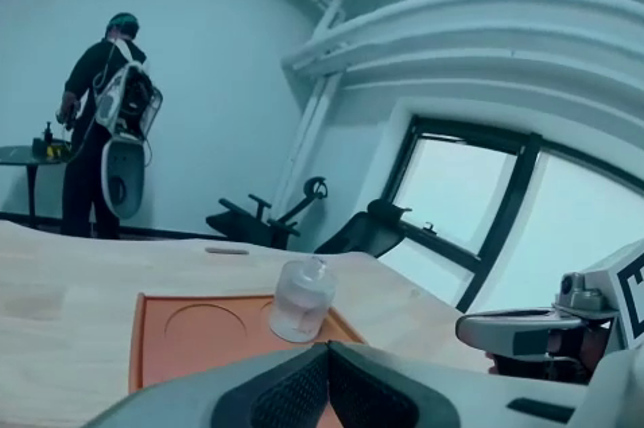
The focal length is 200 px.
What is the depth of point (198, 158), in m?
1.563
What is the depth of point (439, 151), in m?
1.303
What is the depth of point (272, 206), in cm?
191.0
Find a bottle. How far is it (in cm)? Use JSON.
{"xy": [306, 281], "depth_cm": 19.9}
